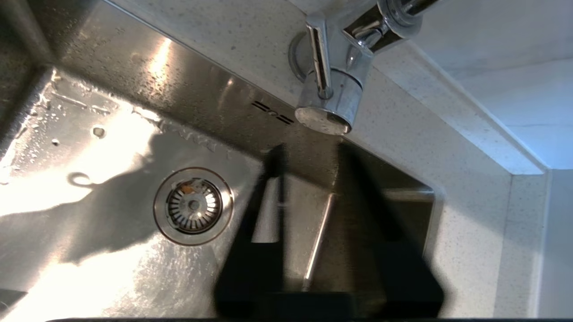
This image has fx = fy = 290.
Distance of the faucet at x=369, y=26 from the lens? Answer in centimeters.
19.0 centimeters

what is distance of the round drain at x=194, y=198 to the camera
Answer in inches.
17.8 inches

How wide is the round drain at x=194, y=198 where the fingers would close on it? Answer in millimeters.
118 millimeters

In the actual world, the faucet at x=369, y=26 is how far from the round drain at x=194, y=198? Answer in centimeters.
35.9 centimeters

